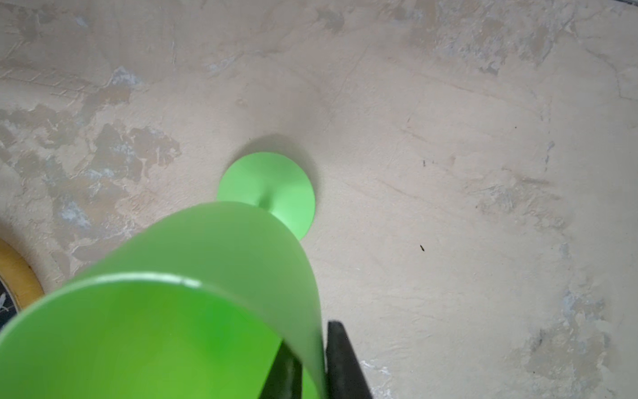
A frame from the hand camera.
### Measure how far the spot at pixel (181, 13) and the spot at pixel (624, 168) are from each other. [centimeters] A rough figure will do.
40 cm

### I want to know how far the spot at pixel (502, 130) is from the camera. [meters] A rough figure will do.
0.26 m

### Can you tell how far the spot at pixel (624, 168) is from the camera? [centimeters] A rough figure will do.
27 cm

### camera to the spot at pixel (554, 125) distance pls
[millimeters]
260 mm

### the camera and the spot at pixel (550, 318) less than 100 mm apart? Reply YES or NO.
NO

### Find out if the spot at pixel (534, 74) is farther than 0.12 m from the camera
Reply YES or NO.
YES

